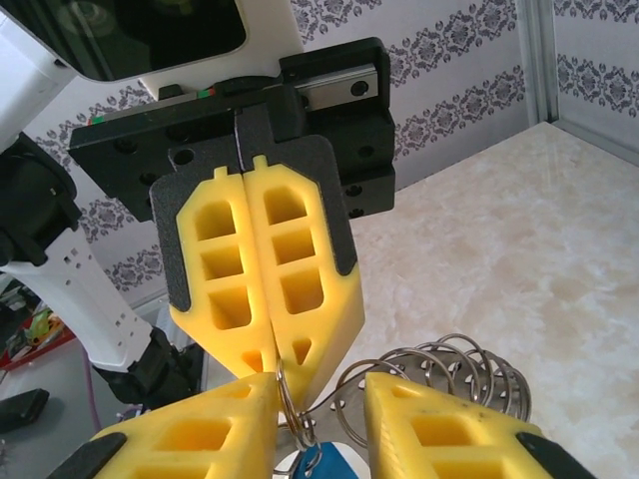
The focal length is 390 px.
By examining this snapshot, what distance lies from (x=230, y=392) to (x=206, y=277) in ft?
0.114

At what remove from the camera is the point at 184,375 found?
0.587 metres

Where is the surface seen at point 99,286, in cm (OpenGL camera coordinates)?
(-23.7, -4.6, -41.9)

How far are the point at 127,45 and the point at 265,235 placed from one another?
5.8 centimetres

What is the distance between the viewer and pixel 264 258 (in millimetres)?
104

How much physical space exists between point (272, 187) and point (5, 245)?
1.054 feet

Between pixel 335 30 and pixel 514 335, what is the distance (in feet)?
1.724

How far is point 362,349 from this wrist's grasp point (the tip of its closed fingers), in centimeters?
44.5

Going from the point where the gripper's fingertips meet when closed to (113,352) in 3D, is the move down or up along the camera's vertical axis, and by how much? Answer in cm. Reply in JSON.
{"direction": "down", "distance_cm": 9.2}

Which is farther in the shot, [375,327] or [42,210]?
[375,327]

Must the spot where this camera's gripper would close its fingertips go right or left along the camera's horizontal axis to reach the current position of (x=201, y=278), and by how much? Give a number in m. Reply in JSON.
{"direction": "left", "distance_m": 0.032}

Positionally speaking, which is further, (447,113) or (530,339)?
(447,113)

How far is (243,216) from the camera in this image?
0.106m

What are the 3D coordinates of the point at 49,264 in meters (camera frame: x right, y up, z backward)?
(-0.248, -0.020, -0.357)

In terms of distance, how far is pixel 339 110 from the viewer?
136mm

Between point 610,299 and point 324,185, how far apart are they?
462 millimetres

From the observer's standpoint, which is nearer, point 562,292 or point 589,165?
point 562,292

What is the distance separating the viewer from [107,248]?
0.784 metres

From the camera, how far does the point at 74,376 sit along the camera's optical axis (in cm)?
75.7

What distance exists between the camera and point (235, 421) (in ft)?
0.223

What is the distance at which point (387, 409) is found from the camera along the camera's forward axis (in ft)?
0.235

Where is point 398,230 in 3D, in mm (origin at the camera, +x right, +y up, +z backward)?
(135, 23, -672)

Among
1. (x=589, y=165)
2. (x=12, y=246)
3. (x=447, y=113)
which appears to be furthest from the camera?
(x=447, y=113)

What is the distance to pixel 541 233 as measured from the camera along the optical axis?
54.0 cm

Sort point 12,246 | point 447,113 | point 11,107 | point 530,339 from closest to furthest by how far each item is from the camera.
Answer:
point 11,107, point 12,246, point 530,339, point 447,113

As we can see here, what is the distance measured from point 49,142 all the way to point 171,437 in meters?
0.755

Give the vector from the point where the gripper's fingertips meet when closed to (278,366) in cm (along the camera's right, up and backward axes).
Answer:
(-1.1, 0.4, -0.5)
